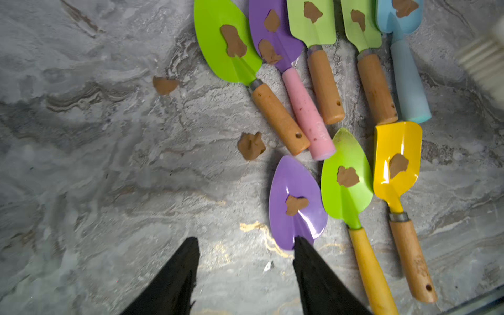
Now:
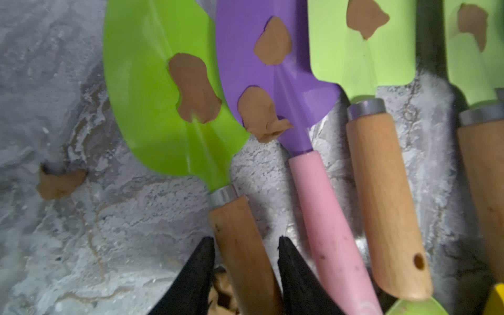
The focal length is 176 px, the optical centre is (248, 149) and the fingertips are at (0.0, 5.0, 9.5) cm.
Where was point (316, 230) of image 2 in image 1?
[297, 98]
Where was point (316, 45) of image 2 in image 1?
[291, 22]
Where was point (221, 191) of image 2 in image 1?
[257, 80]
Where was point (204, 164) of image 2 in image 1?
[244, 73]
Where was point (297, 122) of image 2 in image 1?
[284, 57]
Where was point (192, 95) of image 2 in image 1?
[232, 45]
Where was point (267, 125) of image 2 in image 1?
[271, 57]
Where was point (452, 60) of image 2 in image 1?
[348, 31]
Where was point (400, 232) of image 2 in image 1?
[331, 94]
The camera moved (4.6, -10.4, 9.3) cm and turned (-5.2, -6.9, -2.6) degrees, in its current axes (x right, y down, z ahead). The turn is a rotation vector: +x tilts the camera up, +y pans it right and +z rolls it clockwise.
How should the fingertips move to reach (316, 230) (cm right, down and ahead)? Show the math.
Match in image 1: (297, 98)
Lens distortion: small
With the camera's turn undone = (297, 98) rotated by (5.2, 6.9, 2.6) degrees = (326, 80)
Shift in y = 80 − 230 = -150 px
Pixels from centre = 80 − 149 = -69 px
Depth = (focal length × move down − pixels from centre × move ahead) / shift = (176 × (-10.4) − (-69) × 9.3) / (-150) = (-1830.4 − (-641.7)) / (-150) = -1188.7 / (-150) = 7.9 cm
Right of the camera ≈ 3.1 cm
Down from the camera ≈ 3.4 cm
From the fingertips = (right, down, depth) − fingertips = (3.1, 3.4, 7.9) − (0.0, 5.0, 9.5) = (3.1, -1.6, -1.6) cm
Between the fingers? no
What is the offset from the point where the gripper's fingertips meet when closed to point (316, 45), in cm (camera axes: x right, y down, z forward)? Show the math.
Match in image 1: (291, 22)
Lens distortion: small, but non-square pixels can throw off triangulation
Estimated depth ≈ 9.2 cm
Right of the camera ≈ 3.5 cm
Down from the camera ≈ -5.1 cm
From the fingertips = (right, down, depth) − fingertips = (3.5, -5.1, 9.2) − (0.0, 5.0, 9.5) = (3.5, -10.1, -0.3) cm
Between the fingers? no
